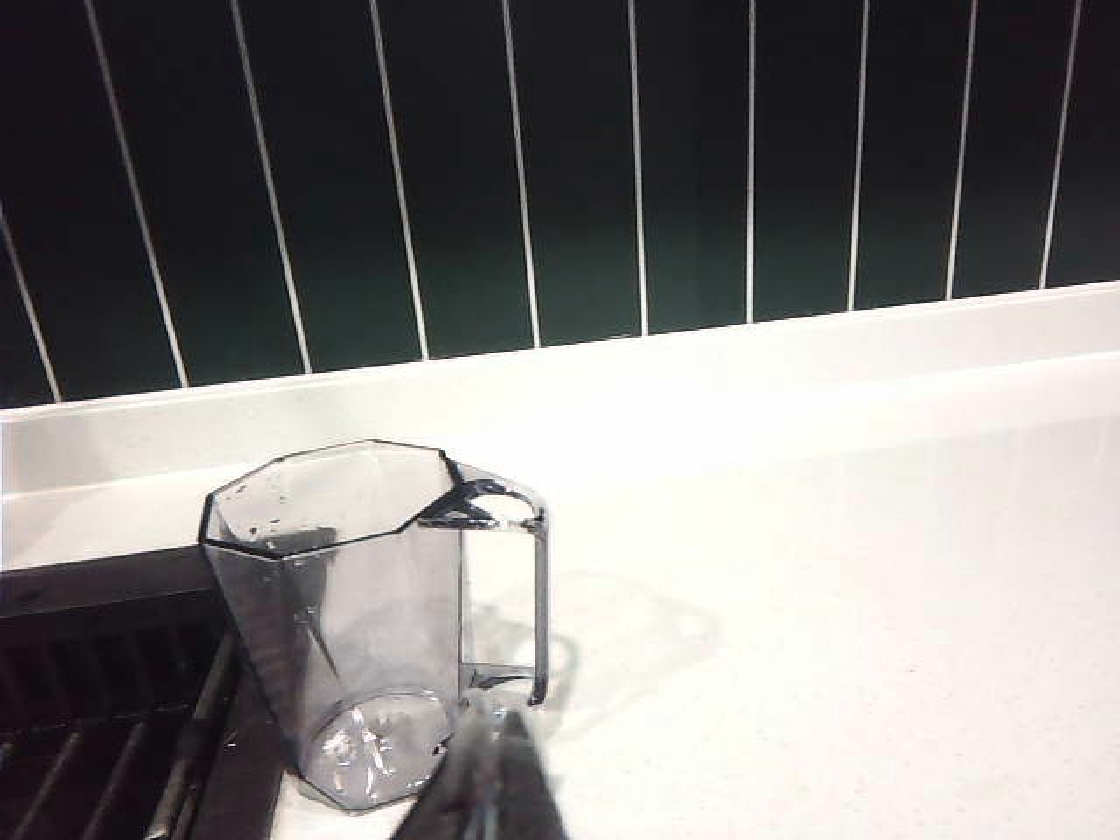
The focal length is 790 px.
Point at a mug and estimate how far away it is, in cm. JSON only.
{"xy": [378, 611], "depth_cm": 23.4}
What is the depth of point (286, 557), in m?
0.217
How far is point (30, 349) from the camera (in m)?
0.496
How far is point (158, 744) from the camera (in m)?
0.395
